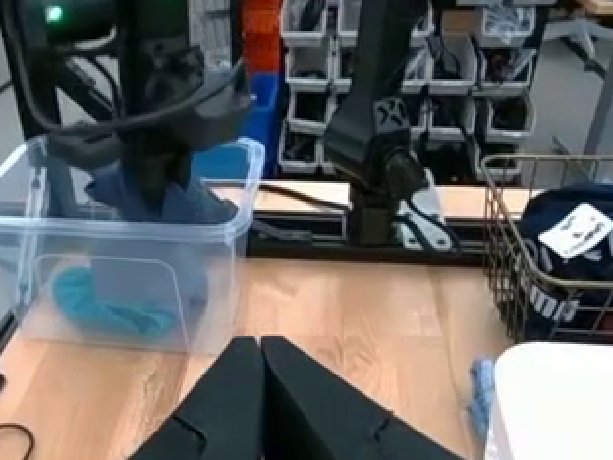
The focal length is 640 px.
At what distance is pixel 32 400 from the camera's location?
0.525 meters

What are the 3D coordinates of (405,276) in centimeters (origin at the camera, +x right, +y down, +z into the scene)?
(10.3, 5.1, 71.6)

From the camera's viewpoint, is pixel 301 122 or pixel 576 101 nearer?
pixel 301 122

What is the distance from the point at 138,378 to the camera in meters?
0.558

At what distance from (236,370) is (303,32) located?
7.586 feet

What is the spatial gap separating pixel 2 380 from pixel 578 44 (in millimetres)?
4096

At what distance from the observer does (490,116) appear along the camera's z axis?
2.354m

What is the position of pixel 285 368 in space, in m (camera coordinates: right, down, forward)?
(-0.003, 0.019, 0.089)

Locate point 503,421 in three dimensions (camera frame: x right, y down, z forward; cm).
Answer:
(7.6, 7.6, 26.3)

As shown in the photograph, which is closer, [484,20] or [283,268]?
[283,268]

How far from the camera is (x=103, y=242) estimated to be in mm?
512

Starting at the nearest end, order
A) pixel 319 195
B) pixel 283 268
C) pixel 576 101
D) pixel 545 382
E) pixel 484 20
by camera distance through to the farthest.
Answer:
pixel 545 382 < pixel 283 268 < pixel 319 195 < pixel 484 20 < pixel 576 101

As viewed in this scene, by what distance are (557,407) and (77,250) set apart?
1.276ft

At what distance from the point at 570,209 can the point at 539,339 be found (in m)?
0.116

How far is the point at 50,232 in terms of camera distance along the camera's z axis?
0.501 m

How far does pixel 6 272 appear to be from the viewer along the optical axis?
54.5cm

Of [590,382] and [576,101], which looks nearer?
[590,382]

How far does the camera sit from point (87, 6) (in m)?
0.414

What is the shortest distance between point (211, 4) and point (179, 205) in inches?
92.63

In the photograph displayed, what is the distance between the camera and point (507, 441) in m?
0.256

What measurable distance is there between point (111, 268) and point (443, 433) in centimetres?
30.6

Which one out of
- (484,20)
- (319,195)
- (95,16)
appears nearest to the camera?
(95,16)

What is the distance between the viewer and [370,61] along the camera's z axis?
627mm
